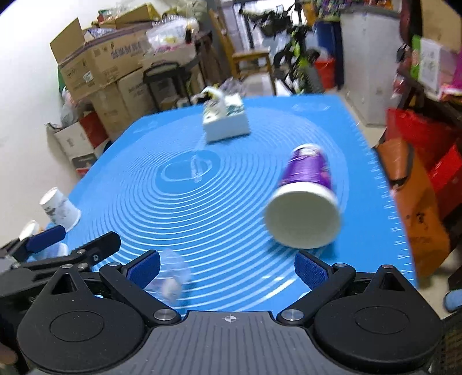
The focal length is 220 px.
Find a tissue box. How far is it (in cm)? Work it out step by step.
Position in the image: (219, 127)
Edge pixels: (202, 122), (245, 113)
Size in the image = sqrt((245 - 202)**2 + (122 - 113)**2) = 44 px
True size ~ 8.6 cm
Depth = focal length * true size / size in the image = 220 * 8.6 / 44 = 43.0 cm
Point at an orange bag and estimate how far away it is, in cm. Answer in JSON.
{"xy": [413, 193], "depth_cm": 45.2}
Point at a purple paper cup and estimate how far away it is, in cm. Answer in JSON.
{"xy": [302, 215], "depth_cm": 19.7}
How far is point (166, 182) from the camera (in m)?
0.376
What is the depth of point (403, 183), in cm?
46.5
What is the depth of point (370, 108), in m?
1.075
